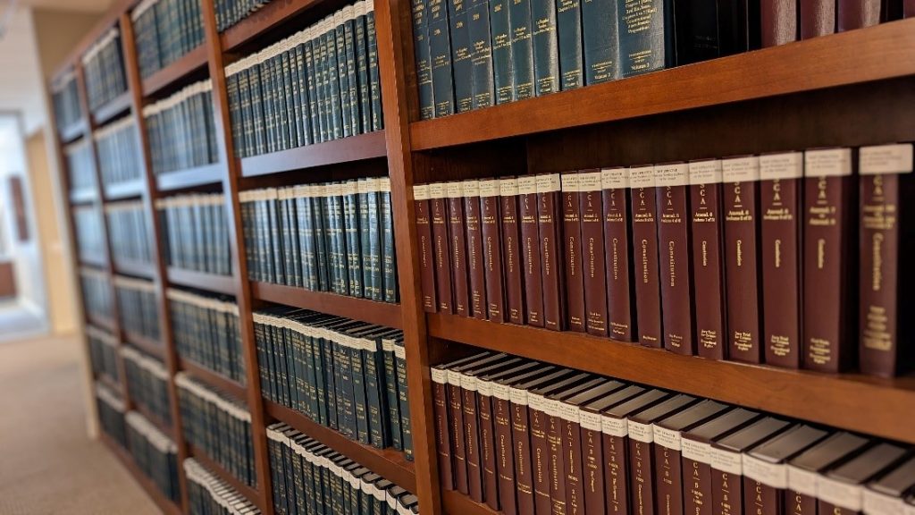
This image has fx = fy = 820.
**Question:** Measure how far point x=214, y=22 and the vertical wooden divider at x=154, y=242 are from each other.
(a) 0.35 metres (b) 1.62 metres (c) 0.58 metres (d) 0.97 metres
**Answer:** (d) 0.97 metres

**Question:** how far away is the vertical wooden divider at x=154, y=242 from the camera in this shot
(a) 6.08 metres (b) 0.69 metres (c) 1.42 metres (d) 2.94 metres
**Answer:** (d) 2.94 metres

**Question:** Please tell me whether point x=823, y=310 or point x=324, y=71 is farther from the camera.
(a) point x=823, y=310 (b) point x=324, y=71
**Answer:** (b) point x=324, y=71

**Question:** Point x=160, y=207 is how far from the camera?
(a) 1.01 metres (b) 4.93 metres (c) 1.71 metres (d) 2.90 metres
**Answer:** (d) 2.90 metres

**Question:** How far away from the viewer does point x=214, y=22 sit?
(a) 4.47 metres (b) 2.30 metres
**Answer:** (b) 2.30 metres

